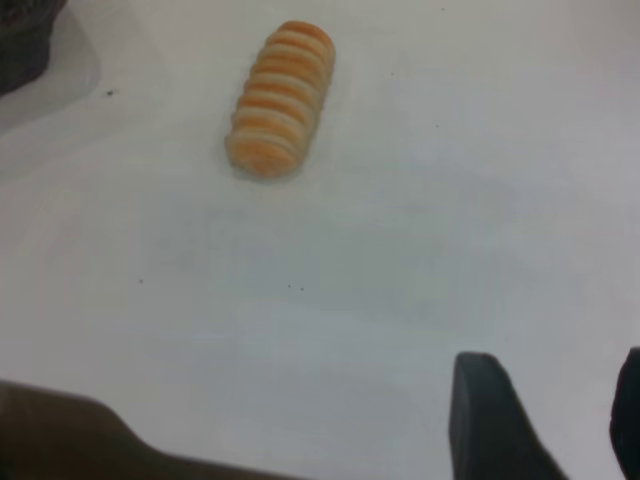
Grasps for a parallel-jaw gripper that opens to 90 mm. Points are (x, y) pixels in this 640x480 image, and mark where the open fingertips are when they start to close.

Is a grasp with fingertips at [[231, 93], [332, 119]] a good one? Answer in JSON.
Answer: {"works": true}

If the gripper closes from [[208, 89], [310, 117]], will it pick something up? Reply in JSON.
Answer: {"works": false, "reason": "finger_hits_object"}

